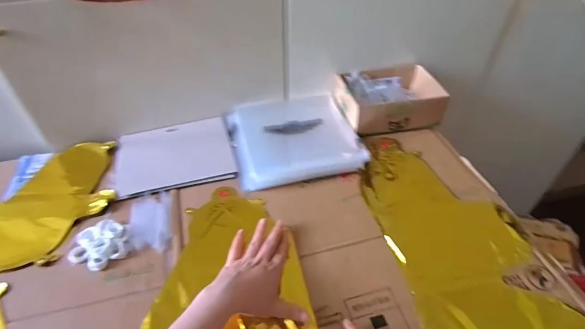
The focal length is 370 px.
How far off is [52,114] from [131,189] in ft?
0.648

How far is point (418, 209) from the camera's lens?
0.570m

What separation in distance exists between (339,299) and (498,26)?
65.2 cm

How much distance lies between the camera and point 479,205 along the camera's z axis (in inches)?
22.57

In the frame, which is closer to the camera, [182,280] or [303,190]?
[182,280]

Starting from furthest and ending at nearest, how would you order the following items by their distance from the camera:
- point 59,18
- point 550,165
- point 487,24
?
point 550,165
point 487,24
point 59,18

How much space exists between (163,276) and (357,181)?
1.092 feet

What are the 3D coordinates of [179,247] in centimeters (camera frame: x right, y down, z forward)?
(-16.5, 12.1, 53.3)

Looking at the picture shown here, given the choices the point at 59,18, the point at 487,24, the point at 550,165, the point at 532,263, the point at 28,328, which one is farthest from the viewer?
the point at 550,165

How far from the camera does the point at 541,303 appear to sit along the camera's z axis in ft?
1.556

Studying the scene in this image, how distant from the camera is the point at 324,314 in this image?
0.464 metres

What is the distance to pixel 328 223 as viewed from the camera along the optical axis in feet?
1.818

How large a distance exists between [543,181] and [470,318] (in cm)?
113.2

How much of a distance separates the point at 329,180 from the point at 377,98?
229mm

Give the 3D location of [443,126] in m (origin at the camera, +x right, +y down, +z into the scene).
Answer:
(0.390, -0.100, 0.946)

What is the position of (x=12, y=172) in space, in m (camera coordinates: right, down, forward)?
(-0.491, 0.014, 0.641)

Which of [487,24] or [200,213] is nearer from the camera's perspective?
[200,213]

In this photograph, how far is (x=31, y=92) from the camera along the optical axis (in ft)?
1.958

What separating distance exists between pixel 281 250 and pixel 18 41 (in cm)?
50.0

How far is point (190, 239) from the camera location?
1.773 ft

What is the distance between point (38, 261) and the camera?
516 millimetres

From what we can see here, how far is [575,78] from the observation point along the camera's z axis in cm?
117.9

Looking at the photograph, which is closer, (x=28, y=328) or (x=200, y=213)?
(x=28, y=328)
